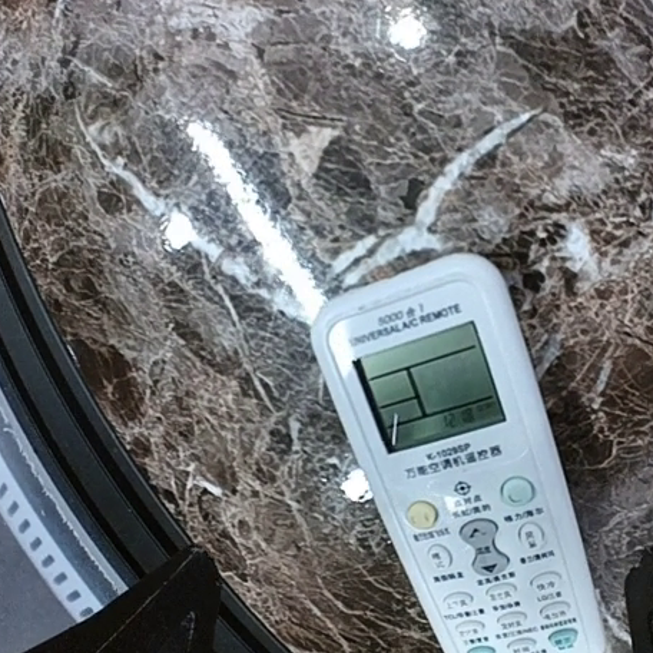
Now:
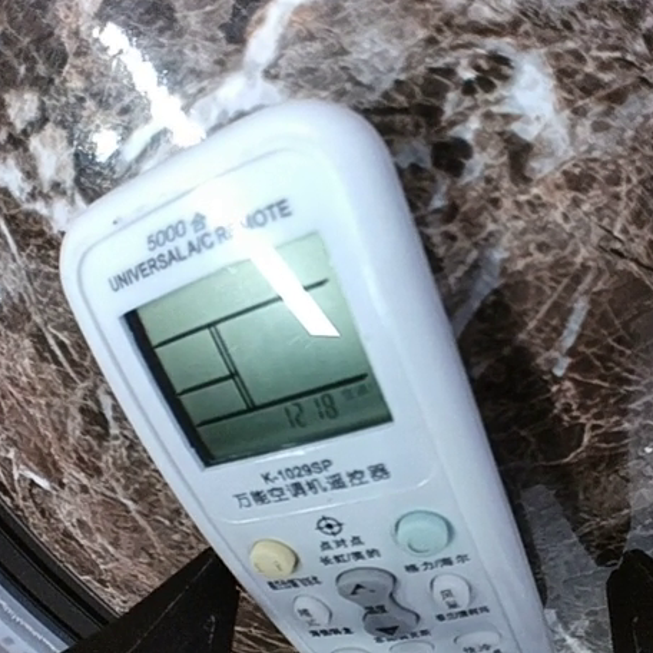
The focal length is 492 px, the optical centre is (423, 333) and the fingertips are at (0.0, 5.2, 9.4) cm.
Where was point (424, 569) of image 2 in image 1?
[516, 519]
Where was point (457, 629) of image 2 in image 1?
[533, 571]
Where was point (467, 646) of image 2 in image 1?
[539, 584]
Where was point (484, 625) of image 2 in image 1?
[551, 567]
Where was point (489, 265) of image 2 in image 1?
[554, 342]
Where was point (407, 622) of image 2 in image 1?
[502, 562]
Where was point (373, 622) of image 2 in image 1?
[480, 561]
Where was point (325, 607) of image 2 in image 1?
[449, 554]
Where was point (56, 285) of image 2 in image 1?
[269, 345]
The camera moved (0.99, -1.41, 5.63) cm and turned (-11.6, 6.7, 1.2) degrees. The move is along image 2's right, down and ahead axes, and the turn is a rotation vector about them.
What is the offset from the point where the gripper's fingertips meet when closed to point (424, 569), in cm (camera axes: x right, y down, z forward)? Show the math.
Match in image 1: (516, 519)
Lens distortion: noticeable, but triangulation still works here
Corrected for the turn = (516, 519) rotated by (11.6, -6.7, -1.2) degrees = (457, 409)
Shift in y = 409 − 569 = -160 px
Pixels from centre = 409 − 333 = 76 px
Depth = (focal length × move down − pixels from centre × move ahead) ÷ shift = (492 × (-1.41) − 76 × 5.63) ÷ (-160) = (-693.72 − 427.88) ÷ (-160) = -1121.6 ÷ (-160) = 7.0 cm
Right of the camera ≈ 0.0 cm
Down from the camera ≈ 3.6 cm
Offset = (right, down, depth) − fingertips = (0.0, 3.6, 7.0) − (0.0, 5.2, 9.4) = (0.0, -1.6, -2.4) cm
Between the fingers? no
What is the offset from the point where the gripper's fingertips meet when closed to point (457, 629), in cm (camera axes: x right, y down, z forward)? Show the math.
Match in image 1: (533, 571)
Lens distortion: noticeable, but triangulation still works here
Corrected for the turn = (533, 571) rotated by (11.6, -6.7, -1.2) degrees = (472, 453)
Shift in y = 453 − 629 = -176 px
Pixels from centre = 453 − 333 = 120 px
Depth = (focal length × move down − pixels from centre × move ahead) ÷ shift = (492 × (-1.41) − 120 × 5.63) ÷ (-176) = (-693.72 − 675.6) ÷ (-176) = -1369.32 ÷ (-176) = 7.8 cm
Right of the camera ≈ 0.6 cm
Down from the camera ≈ 5.4 cm
Offset = (right, down, depth) − fingertips = (0.6, 5.4, 7.8) − (0.0, 5.2, 9.4) = (0.6, 0.2, -1.6) cm
Between the fingers? yes
